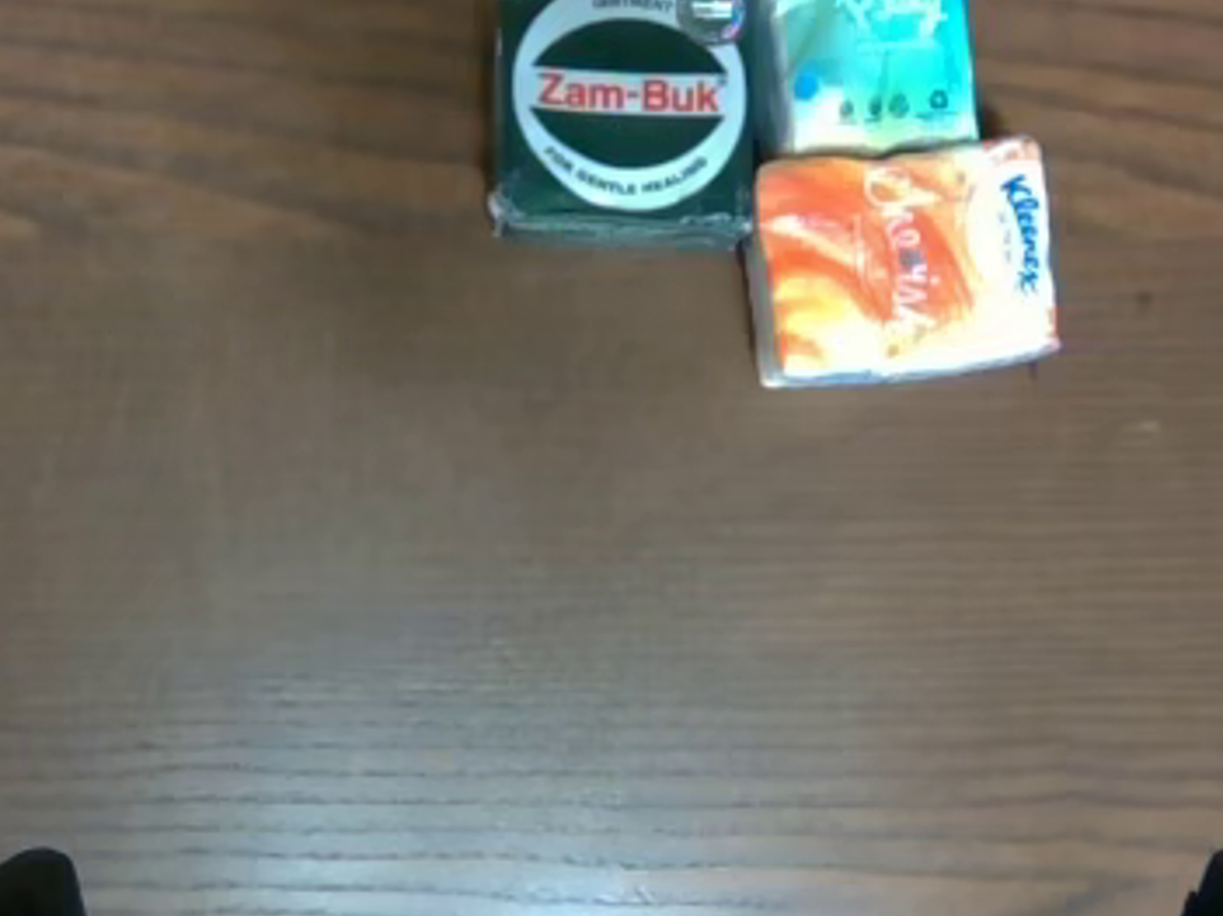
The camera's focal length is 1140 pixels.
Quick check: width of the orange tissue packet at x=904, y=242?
73 millimetres
